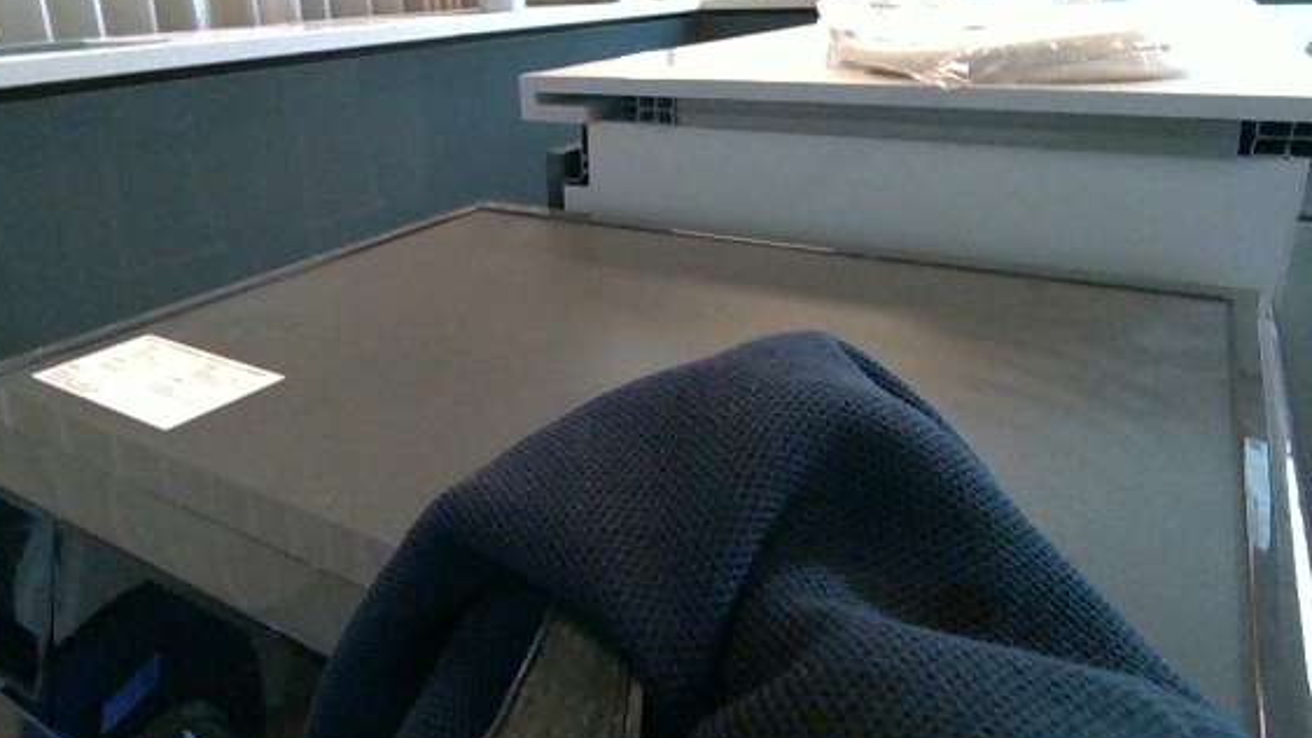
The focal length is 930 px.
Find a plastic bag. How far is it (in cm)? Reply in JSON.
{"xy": [930, 33], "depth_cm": 70.9}
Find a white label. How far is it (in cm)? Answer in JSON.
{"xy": [152, 379], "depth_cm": 48.4}
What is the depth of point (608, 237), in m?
0.748
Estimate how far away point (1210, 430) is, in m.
0.411
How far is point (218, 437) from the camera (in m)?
0.425
